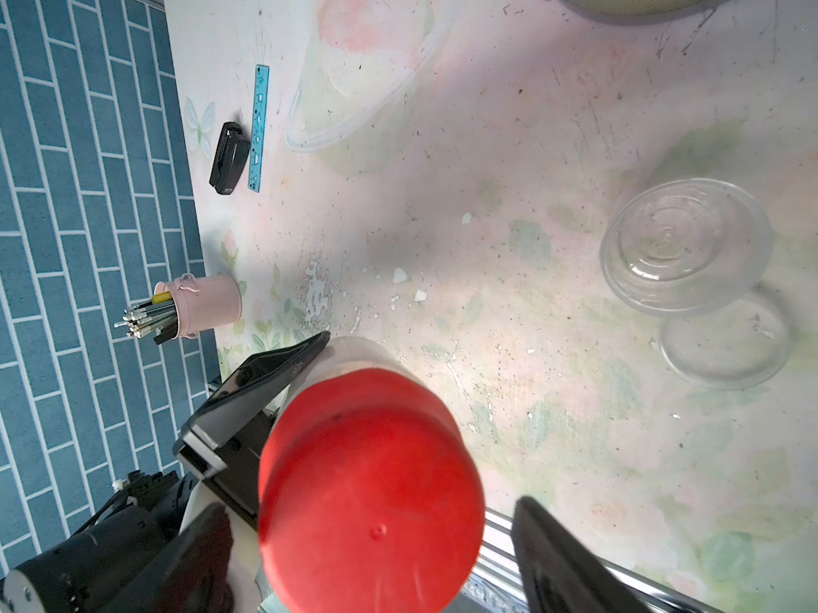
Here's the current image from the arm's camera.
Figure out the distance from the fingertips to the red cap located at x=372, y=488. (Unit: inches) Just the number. 0.4
